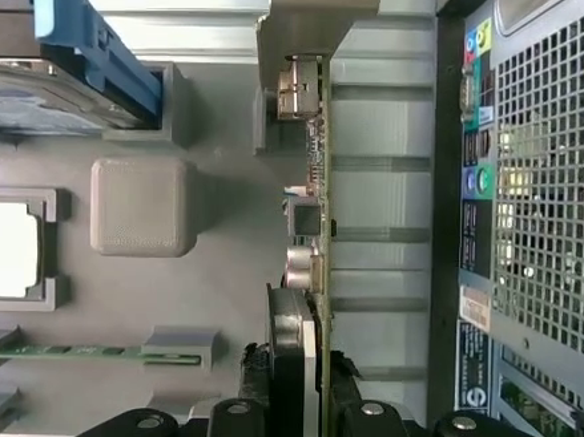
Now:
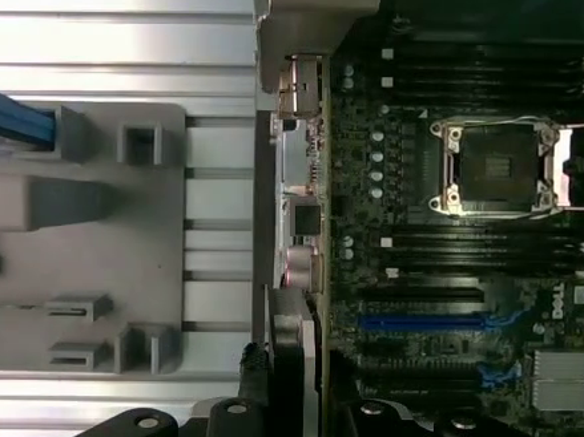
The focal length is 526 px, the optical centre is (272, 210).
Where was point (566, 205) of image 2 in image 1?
out of view
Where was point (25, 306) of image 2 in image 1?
[110, 349]
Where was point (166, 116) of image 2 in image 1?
hidden
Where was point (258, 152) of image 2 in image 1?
[440, 133]
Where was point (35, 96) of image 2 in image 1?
hidden
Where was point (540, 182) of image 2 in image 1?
out of view
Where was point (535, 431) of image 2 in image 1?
out of view
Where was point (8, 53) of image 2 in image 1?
out of view
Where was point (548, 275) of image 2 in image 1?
out of view
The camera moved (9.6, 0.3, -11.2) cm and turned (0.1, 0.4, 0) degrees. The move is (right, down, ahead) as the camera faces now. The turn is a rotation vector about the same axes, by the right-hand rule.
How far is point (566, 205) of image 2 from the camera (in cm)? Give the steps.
Match in image 1: out of view, so can't triangulate
Depth ≈ 37.6 cm
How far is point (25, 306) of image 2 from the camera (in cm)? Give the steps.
Match in image 1: (110, 349)
Lens distortion: small
With the camera's turn undone = (110, 349) rotated by (-0.1, -0.4, 0) degrees = (106, 350)
Disparity in x = 106 - 25 = 81 px
Pixels from centre = 106 - 272 = -166 px
Depth = (focal length × move right - pixels from centre × move ahead) / disparity = (526 × 9.6 - (-166) × (-11.2)) / 81 = (5049.6 - 1859.2) / 81 = 3190.4 / 81 = 39.4 cm
